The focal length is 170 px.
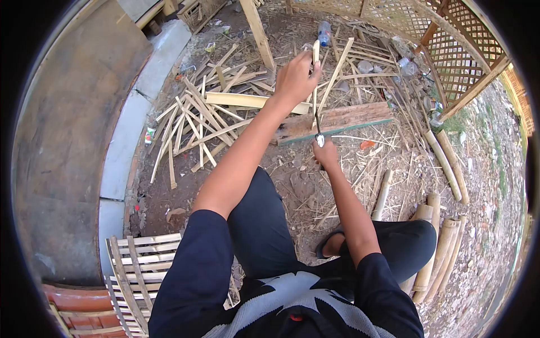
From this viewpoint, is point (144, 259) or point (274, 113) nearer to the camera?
point (274, 113)

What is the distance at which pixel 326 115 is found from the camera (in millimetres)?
775

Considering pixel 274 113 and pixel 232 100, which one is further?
pixel 232 100

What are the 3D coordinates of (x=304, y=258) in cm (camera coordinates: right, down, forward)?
(13.5, 37.9, 70.8)

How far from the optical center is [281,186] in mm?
784

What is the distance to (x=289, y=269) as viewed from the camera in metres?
0.414

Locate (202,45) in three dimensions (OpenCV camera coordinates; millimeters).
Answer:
(-537, -954, 935)

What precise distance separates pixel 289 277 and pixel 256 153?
31.1 centimetres

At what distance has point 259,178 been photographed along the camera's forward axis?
35.0cm

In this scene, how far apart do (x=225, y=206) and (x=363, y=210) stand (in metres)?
0.319

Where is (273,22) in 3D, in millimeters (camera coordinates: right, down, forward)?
(-9, -1207, 974)

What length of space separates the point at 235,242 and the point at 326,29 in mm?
1336

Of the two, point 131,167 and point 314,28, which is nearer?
point 131,167

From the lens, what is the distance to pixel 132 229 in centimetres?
78.1

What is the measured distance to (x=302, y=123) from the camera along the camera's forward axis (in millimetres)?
774

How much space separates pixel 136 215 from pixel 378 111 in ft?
4.923

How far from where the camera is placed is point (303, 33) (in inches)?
36.85

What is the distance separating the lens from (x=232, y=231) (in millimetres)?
367

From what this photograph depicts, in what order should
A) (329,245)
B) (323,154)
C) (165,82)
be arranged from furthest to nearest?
(165,82), (329,245), (323,154)

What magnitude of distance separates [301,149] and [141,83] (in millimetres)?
982

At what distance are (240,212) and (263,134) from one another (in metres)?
0.161

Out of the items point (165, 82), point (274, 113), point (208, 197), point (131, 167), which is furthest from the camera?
point (165, 82)

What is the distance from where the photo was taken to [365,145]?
0.794 metres
